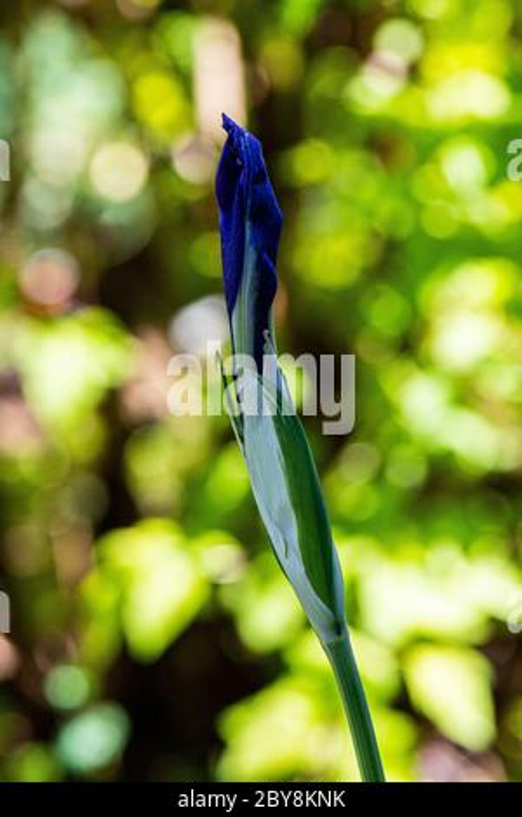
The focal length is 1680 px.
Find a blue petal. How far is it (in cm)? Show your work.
Location: (247, 232)
Opposite edges: (239, 126), (258, 362)
Apparent size = √((258 - 239)² + (362 - 126)²) = 237 px
Physical size ≈ 6.1 cm
Depth = focal length × physical size / apparent size = 1680 × 6.1 / 237 = 43.2 cm
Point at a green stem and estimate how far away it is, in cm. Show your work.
Location: (355, 710)
Opposite edges: (336, 638), (374, 781)
Apparent size = √((374 - 336)² + (781 - 638)²) = 148 px
Physical size ≈ 3.6 cm
Depth = focal length × physical size / apparent size = 1680 × 3.6 / 148 = 40.9 cm
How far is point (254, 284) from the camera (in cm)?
44.0
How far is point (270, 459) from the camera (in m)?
0.440
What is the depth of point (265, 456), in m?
0.442
